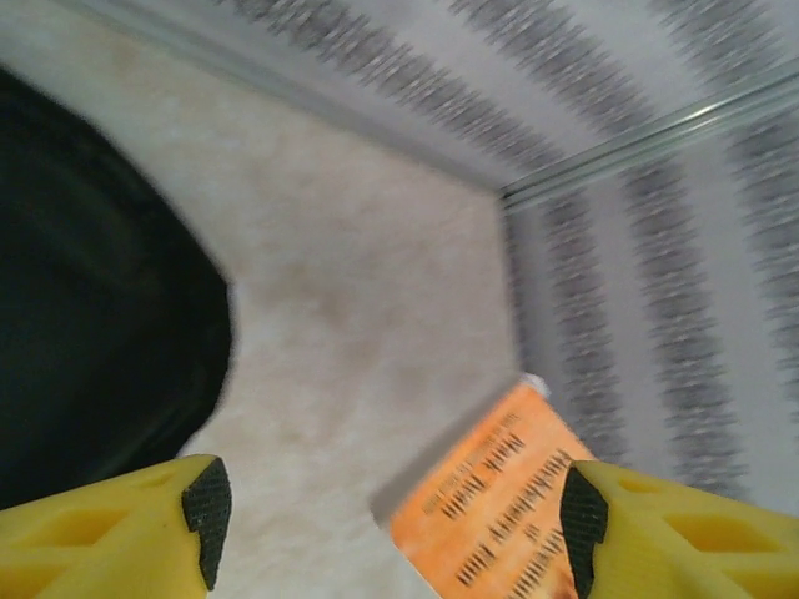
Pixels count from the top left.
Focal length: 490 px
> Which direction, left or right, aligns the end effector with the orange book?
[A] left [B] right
[B]
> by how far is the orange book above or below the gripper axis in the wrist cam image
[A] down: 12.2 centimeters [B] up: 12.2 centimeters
[A]
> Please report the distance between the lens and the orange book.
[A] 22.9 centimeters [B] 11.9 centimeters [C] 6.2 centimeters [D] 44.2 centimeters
[A]
